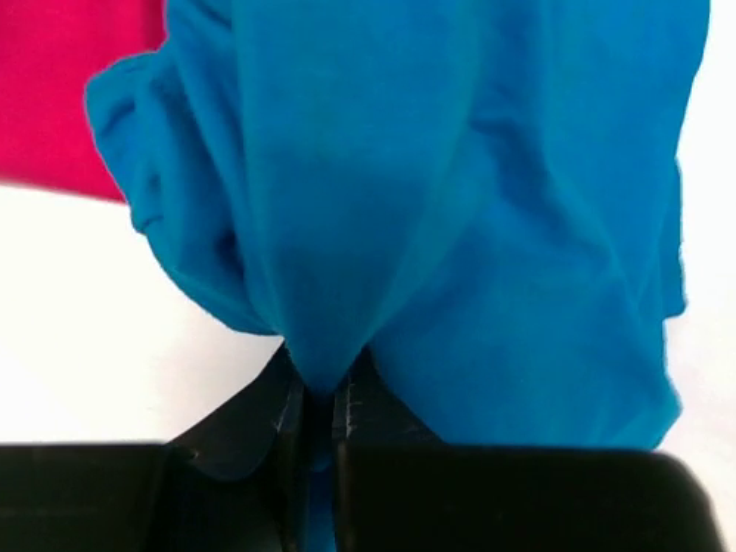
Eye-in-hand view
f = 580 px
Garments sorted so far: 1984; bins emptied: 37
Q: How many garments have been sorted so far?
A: 1984 garments
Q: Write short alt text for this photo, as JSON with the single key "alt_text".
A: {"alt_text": "A dark gripper pinching blue fabric above a white surface, with a pinkish-red item in the corner"}
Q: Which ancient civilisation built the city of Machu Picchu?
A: The Inca
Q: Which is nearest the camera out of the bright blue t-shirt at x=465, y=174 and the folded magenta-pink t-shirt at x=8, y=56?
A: the bright blue t-shirt
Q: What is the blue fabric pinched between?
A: The dark gripper fingers
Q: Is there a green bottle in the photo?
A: No, there isn't.
